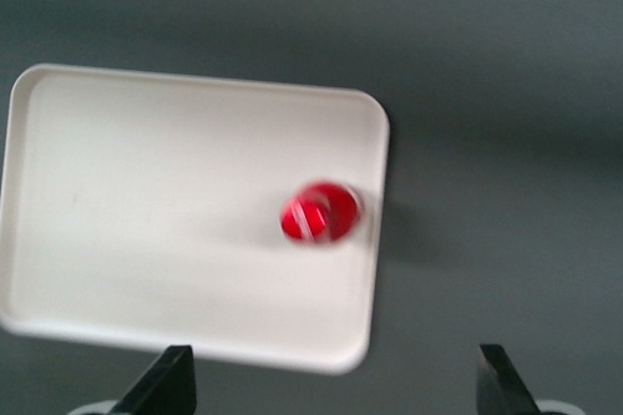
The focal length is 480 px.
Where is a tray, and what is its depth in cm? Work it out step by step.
Location: (131, 201)
Edges: (1, 198), (379, 236)
Size in pixels = sqrt((379 - 1)^2 + (236 - 198)^2) = 380 px
Physical size ≈ 38.0 cm
Distance from the camera = focal length * physical size / size in pixels = 480 * 38.0 / 380 = 48.0 cm
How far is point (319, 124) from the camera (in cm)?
46.3
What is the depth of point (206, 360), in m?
0.466
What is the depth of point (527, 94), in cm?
45.7
